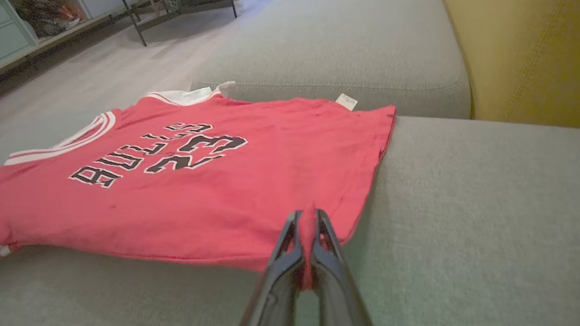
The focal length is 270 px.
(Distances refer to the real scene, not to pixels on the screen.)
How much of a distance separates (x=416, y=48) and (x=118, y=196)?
1.853 ft

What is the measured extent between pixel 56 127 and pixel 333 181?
481mm

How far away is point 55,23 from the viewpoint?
205.7 centimetres

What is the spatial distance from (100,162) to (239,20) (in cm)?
220.7

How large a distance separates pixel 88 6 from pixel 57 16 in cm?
22.2

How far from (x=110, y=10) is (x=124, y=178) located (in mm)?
2718

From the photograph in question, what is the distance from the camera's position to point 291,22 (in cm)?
71.2

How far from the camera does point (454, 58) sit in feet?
1.699

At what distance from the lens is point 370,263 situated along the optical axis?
186 mm

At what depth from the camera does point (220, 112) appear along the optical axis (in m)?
0.362

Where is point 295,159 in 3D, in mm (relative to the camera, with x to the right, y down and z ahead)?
(5, -3, 252)

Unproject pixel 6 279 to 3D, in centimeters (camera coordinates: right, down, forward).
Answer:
(-25.1, 10.2, 22.6)

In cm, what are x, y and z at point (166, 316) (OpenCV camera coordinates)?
(-8.7, 10.8, 18.0)

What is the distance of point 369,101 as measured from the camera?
1.568 feet

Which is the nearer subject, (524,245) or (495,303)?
(495,303)

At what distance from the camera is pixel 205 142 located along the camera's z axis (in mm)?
300

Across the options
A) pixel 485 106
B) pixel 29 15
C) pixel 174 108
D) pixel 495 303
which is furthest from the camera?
pixel 29 15

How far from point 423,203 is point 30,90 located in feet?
7.594

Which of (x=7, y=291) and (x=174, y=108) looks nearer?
(x=7, y=291)

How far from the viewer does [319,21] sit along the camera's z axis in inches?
27.03

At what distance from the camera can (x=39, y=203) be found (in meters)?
0.246

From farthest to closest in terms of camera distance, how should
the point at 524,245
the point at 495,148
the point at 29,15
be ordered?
1. the point at 29,15
2. the point at 495,148
3. the point at 524,245

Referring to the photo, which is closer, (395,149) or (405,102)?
(395,149)
